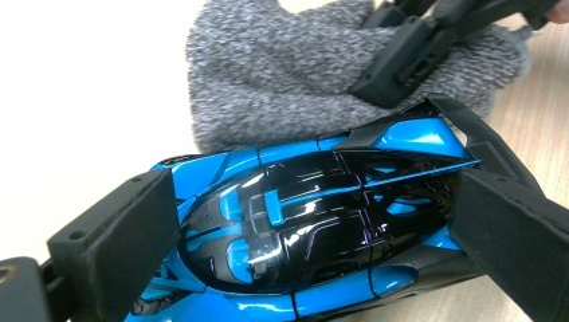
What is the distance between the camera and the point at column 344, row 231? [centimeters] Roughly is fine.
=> 9
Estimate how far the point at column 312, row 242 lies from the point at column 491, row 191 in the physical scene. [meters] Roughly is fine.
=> 0.05
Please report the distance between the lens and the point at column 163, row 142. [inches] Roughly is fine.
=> 6
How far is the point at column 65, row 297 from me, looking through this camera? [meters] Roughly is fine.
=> 0.05
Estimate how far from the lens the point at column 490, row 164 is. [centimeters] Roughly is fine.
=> 10
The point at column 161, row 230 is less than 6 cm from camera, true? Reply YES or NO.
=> NO
